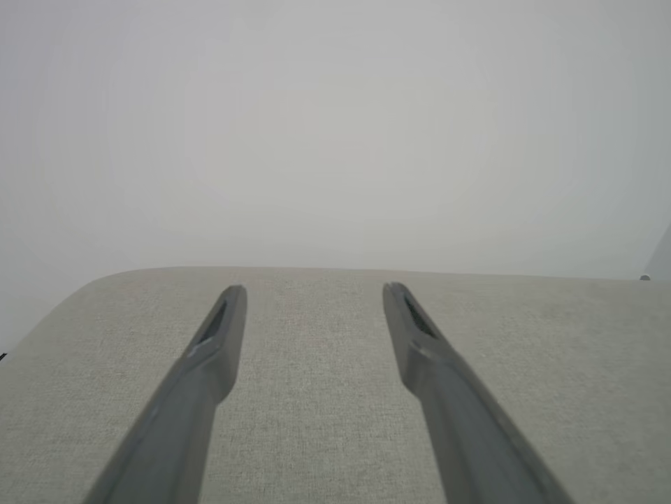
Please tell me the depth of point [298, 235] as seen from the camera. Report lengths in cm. 60.1cm
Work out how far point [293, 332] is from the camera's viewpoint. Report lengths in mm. 347mm
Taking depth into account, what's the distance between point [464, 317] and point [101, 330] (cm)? 38.5cm
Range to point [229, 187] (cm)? 55.2cm
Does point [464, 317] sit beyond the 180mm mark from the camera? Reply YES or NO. YES
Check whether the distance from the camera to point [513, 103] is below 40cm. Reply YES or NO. NO
